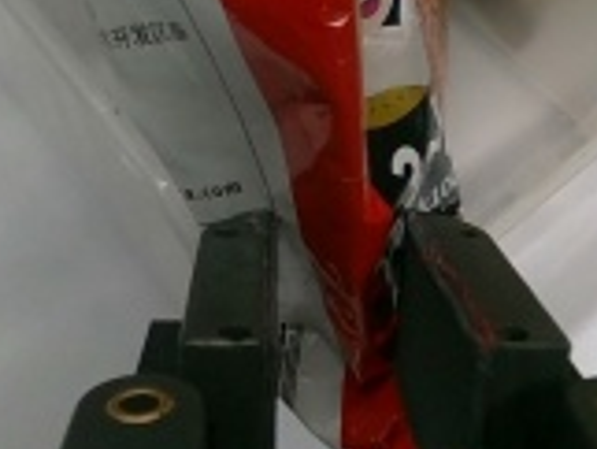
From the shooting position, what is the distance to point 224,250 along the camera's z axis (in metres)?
0.095

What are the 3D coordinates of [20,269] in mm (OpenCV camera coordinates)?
(-64, 10, 182)

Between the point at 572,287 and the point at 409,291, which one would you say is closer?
the point at 409,291

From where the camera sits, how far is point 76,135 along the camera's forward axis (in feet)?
0.639

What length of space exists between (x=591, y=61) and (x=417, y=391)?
127mm

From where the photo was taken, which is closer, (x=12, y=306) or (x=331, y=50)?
(x=331, y=50)

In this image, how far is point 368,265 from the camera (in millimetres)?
98

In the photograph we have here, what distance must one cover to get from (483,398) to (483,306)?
1.0 centimetres

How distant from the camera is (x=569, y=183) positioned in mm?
205

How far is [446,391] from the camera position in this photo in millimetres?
85

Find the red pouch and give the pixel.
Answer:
(291, 27)

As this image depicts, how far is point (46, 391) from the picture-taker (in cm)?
17.2

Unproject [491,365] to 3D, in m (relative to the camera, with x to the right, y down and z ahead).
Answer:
(0.018, 0.013, 0.076)

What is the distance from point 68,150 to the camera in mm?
193

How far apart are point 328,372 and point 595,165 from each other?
0.124 m

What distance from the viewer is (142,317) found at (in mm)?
181
